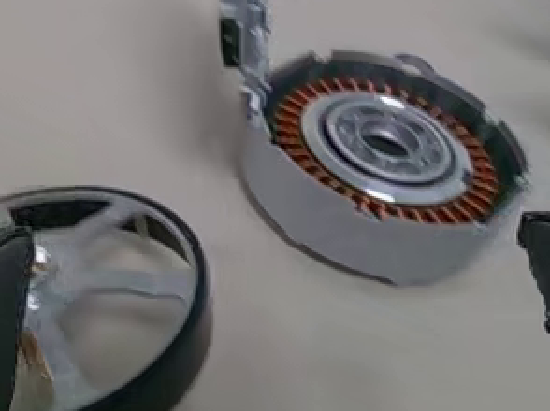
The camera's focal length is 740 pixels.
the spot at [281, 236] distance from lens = 21.5 cm
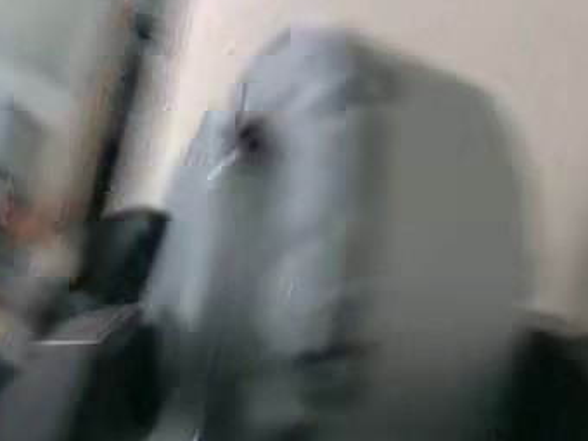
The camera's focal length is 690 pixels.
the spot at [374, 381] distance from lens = 8.3 cm
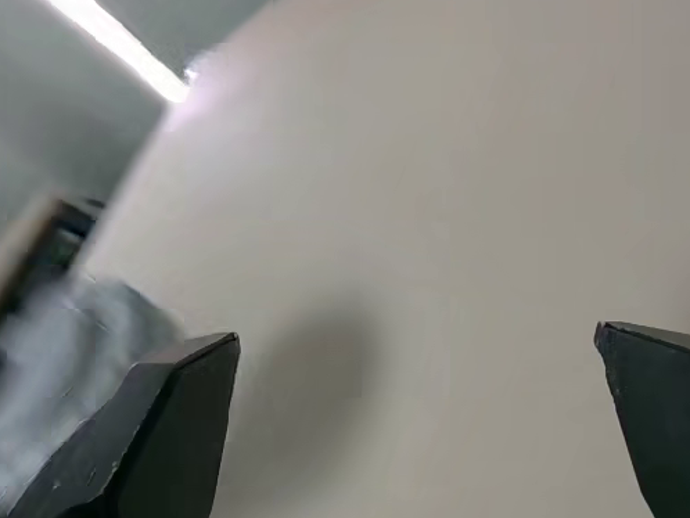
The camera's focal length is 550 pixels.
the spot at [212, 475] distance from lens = 8.3 cm
